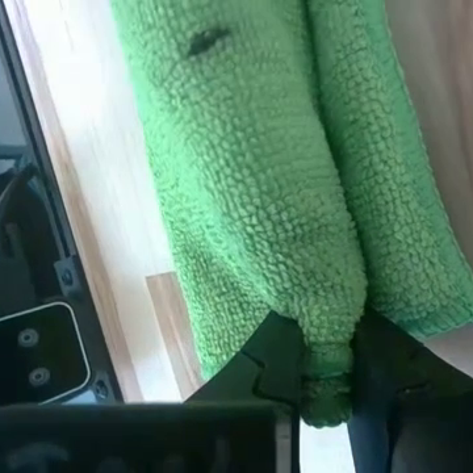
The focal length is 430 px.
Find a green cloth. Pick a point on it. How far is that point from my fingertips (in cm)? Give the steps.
Where the fingertips would meet: pixel (312, 311), depth: about 10.9 cm
Green cloth: pixel (302, 210), depth: about 8.8 cm
Ahead = object depth - fingertip depth = 8.8 - 10.9 = -2.1 cm
Right of the fingertips: about -0.4 cm
Down from the fingertips: about -2.4 cm
Total distance = sqrt(ahead^2 + right^2 + down^2) = sqrt((-2.1)^2 + (-0.4)^2 + (-2.4)^2) = 3.2 cm
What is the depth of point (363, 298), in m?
0.092
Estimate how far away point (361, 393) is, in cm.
8.1
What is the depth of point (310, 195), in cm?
8.9
